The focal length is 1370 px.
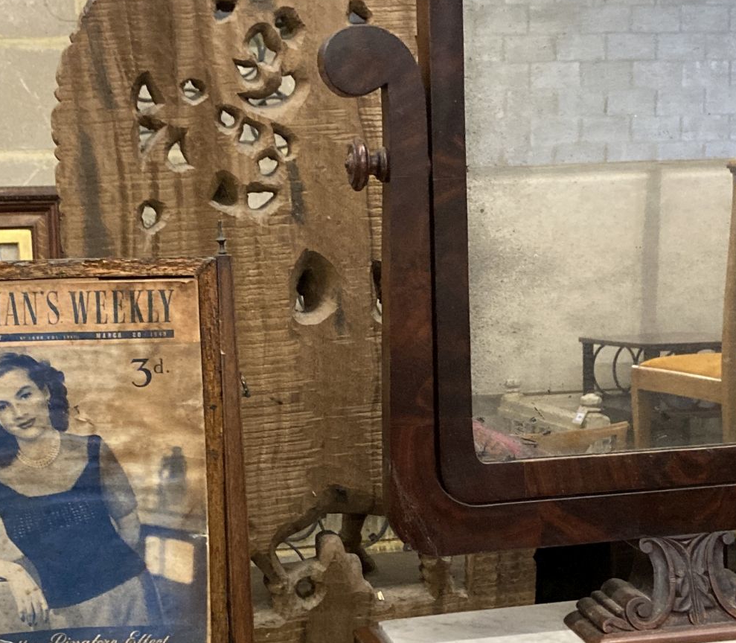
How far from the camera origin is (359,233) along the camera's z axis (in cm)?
160

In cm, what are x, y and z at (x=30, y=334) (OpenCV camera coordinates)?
(-29, 1, 118)

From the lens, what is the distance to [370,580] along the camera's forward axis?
173 cm

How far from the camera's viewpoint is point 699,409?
50.0 inches

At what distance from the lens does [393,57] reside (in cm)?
116

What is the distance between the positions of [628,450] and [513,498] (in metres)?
0.12

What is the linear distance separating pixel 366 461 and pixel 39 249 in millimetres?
592

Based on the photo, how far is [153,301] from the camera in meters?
1.20

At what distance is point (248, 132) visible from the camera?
1585mm

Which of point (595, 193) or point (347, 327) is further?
point (347, 327)

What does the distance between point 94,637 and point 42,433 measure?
0.60ft

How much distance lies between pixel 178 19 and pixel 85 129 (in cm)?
16

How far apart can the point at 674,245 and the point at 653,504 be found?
24 centimetres

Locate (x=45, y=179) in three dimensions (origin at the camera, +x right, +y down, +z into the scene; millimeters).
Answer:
(-584, -256, 2536)

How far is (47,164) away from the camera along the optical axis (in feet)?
8.29

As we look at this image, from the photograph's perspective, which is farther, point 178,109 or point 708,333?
point 178,109

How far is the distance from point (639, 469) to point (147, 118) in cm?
68

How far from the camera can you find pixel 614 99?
1.21 meters

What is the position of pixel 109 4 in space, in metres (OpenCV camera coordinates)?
(-0.28, -0.34, 1.52)

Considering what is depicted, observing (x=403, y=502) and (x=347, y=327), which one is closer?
(x=403, y=502)

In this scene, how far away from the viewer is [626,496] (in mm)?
1253
